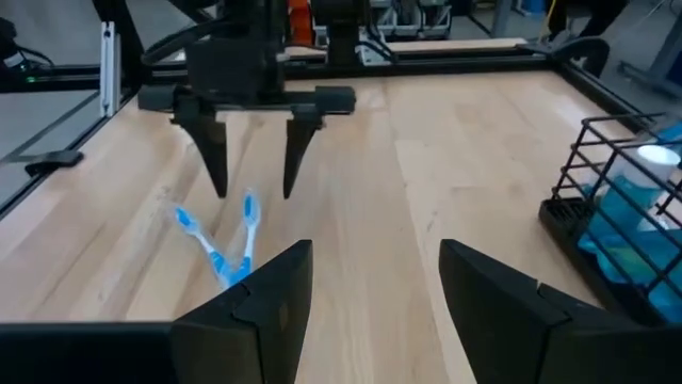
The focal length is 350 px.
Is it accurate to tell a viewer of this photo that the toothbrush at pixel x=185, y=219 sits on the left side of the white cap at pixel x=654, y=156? yes
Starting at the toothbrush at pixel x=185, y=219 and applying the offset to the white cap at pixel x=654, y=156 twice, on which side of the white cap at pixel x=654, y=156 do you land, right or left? right
